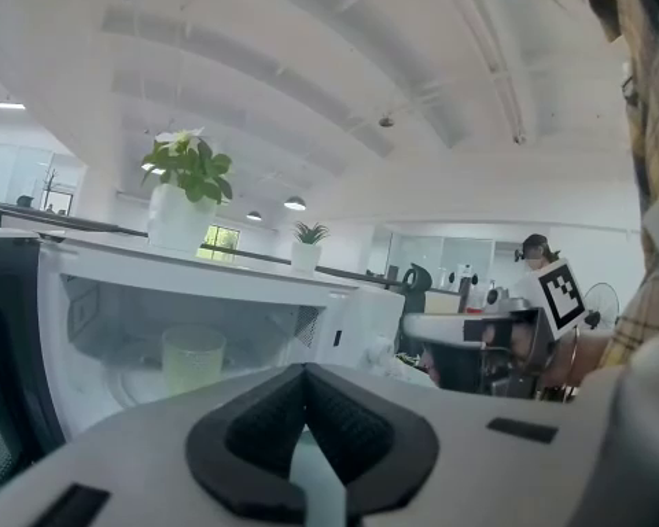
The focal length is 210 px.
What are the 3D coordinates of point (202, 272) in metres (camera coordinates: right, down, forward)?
(-0.112, 0.008, 0.162)

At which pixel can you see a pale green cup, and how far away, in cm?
(192, 357), 18.2 cm

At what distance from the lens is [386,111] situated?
9.248ft

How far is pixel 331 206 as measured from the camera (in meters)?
4.845

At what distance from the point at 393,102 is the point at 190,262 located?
11.873 feet

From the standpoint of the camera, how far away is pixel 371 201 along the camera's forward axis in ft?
13.907

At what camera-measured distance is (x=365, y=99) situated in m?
2.651

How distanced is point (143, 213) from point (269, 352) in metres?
5.863

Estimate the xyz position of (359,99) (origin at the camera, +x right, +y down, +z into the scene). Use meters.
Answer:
(0.517, -2.488, 2.676)

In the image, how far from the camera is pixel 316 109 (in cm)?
291.1

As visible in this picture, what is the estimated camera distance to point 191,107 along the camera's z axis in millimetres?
2673

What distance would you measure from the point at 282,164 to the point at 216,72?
91.80 inches

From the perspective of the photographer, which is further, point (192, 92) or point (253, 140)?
point (253, 140)

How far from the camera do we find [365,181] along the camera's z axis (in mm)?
4316

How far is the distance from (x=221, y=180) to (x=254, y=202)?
5.711 meters

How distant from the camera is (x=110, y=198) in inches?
126.00
